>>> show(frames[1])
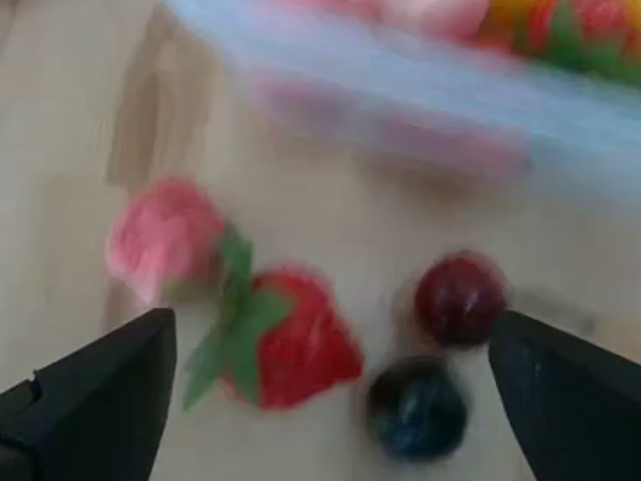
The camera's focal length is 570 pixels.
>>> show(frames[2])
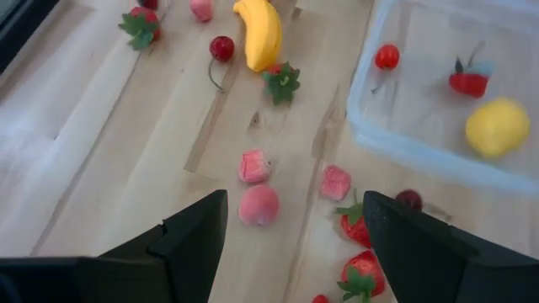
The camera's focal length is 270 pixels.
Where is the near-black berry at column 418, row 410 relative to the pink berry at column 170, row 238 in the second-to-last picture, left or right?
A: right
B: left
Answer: A
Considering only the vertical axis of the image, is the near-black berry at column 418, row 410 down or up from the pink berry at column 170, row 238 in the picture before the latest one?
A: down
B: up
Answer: A
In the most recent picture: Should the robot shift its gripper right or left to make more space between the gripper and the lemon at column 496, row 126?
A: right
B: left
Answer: B
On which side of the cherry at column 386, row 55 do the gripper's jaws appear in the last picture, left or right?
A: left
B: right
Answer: A
